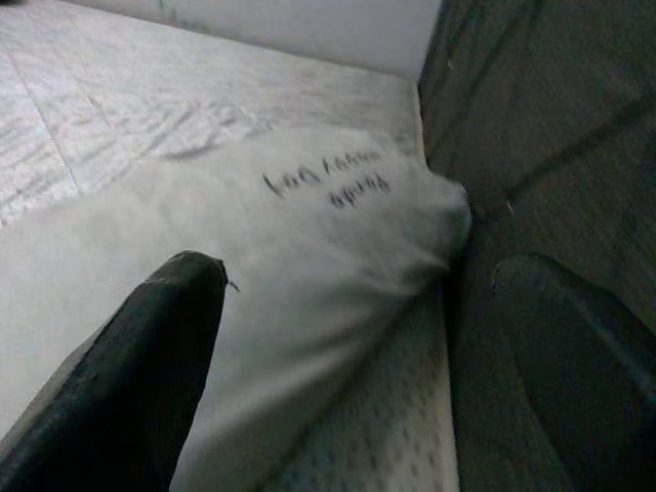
**How far does the spot at [629, 228] lie from the point of view of this shot? Use a full sentence.**
The spot at [629, 228] lies at roughly 23.2 centimeters from the camera.

**For this image, determine the depth of the pillow at [306, 235]. Use a full sentence.**
The pillow at [306, 235] lies at roughly 34.8 centimeters from the camera.

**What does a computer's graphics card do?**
It processes and produces the images shown on the screen.

**How far into the scene is the spot at [217, 246], counting from the camera? Use a full sentence.**
The distance between the lens and the spot at [217, 246] is 31.4 centimeters.

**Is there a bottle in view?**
No, there is no bottle in view.

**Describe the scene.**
A pale, soft pillow-like item with dark handwriting lies on a light, mattress-like surface. A dark surface runs along the right side, and a pale wall is at the back. Two dark gripper fingers reach in from the bottom corners.

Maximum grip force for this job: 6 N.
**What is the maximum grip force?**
6 N

**Is the spot at [597, 111] nearer the camera than the spot at [516, 154] is? Reply YES or NO.**
YES

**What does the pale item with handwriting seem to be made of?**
Soft fabric

